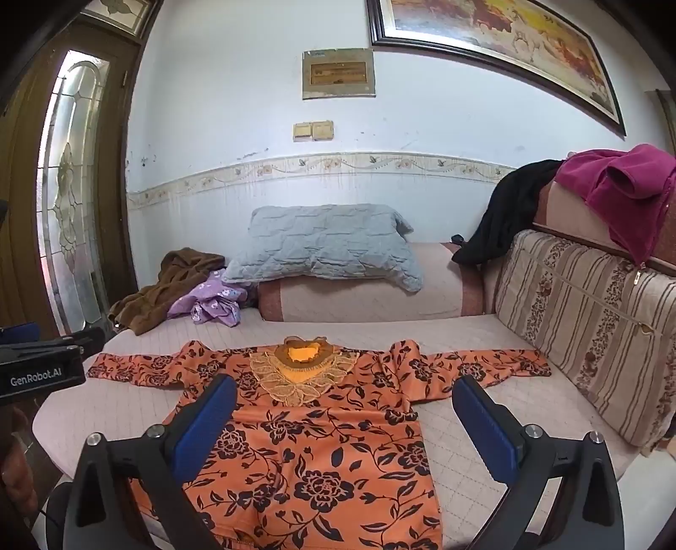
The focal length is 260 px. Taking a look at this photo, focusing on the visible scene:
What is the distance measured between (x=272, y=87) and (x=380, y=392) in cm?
129.4

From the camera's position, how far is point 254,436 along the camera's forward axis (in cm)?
37.6

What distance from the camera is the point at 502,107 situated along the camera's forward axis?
2.805ft

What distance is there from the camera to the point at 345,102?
91.5cm

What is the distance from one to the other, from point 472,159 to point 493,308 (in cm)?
69.2

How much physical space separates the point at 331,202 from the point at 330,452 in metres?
0.97

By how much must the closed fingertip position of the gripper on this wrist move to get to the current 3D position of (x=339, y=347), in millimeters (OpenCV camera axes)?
(-9, 91, 533)

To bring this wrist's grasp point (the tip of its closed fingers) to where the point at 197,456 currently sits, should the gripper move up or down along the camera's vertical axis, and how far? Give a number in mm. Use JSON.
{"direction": "down", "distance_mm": 20}

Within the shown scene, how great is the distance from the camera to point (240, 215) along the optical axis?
1098 mm

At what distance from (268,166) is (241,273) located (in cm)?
54.5

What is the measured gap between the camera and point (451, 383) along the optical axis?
517 mm

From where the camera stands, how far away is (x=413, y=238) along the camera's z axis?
1105mm

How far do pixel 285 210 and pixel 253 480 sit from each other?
93.5 cm

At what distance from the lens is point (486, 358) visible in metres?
0.57

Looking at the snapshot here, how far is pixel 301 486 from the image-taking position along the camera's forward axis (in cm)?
29.6

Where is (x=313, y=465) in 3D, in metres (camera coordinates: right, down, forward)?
(-0.043, 0.253, 0.333)

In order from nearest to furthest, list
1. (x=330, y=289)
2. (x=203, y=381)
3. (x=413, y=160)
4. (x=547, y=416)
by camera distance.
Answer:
(x=547, y=416)
(x=203, y=381)
(x=330, y=289)
(x=413, y=160)

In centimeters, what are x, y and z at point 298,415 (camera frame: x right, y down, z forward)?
(-7.9, 21.2, 43.2)

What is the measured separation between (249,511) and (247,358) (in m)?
0.43

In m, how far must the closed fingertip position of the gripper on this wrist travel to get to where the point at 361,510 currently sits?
0.28

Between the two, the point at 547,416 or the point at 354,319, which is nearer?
the point at 547,416

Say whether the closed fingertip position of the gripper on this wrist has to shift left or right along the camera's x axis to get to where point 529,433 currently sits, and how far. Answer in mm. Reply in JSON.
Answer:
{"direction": "right", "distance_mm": 62}

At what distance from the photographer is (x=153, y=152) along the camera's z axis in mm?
974

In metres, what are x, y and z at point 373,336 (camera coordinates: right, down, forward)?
(0.092, 0.114, 0.755)

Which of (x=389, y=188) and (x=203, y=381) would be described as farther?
(x=389, y=188)

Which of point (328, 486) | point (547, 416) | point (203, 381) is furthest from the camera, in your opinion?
point (203, 381)

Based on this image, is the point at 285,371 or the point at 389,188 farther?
the point at 389,188
